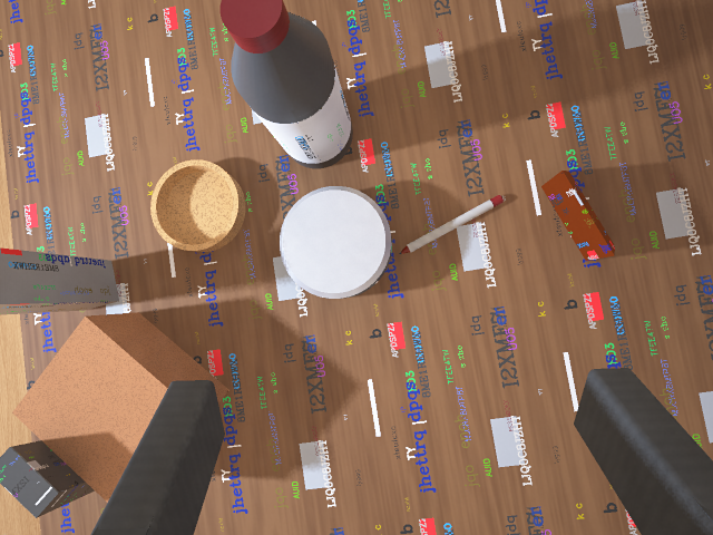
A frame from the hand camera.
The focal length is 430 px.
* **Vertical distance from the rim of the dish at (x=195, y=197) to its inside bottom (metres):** 0.014 metres
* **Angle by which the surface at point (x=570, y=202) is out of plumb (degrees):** 0 degrees
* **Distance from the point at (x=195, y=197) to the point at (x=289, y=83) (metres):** 0.171 metres
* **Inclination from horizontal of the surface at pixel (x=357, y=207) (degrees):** 0 degrees
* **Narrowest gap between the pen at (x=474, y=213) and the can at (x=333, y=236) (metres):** 0.006 metres
